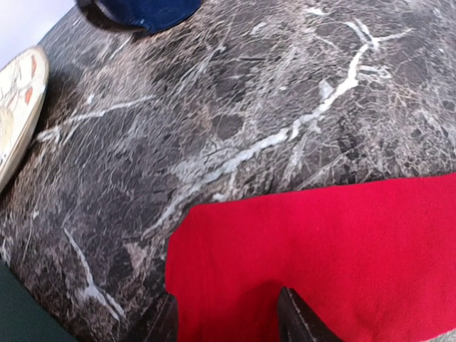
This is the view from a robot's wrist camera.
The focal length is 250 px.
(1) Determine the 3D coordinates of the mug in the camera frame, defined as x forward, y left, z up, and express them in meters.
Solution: (0.153, 0.052, 0.115)
